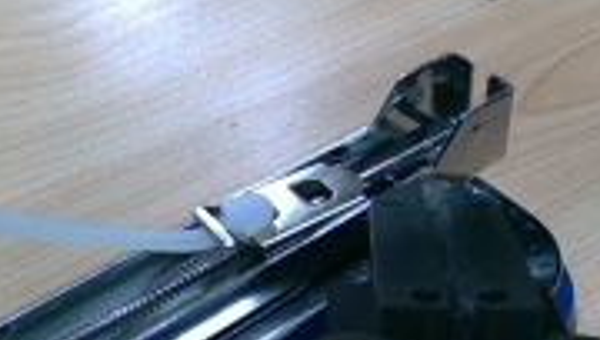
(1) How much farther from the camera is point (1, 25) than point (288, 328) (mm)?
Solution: 145
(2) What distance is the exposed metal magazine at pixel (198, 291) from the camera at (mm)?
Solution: 91
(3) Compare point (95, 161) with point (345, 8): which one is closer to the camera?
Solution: point (95, 161)
